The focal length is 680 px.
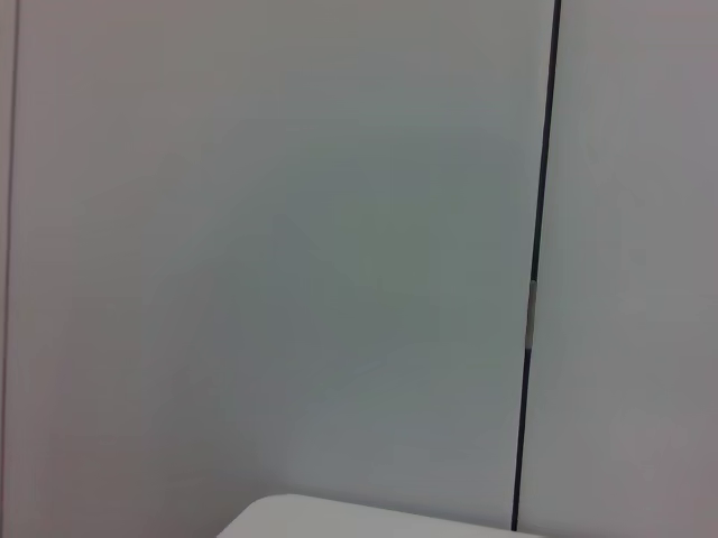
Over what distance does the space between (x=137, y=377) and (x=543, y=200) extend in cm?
33.4

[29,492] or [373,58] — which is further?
[29,492]

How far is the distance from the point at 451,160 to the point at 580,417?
0.628 feet

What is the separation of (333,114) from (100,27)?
19.4cm

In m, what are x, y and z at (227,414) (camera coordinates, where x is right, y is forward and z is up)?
(-0.095, 0.524, -0.109)

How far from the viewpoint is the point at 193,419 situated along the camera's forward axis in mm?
532

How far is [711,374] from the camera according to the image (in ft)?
1.422

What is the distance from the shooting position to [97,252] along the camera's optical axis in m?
0.536

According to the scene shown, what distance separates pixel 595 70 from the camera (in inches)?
16.99

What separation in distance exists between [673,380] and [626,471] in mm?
68

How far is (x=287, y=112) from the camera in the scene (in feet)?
1.591

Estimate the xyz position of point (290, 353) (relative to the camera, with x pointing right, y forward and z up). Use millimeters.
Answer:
(-45, 505, -61)

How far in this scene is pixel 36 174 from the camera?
542mm

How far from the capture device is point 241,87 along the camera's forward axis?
49.2cm

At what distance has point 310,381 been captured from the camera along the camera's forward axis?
1.650 ft

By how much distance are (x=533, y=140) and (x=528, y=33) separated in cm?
6.8

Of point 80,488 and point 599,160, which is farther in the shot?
point 80,488

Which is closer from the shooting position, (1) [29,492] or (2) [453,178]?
(2) [453,178]

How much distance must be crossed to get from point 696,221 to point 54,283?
1.532 ft

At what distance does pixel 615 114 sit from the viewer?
431 mm

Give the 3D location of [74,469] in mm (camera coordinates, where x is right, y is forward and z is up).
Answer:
(-226, 565, -162)
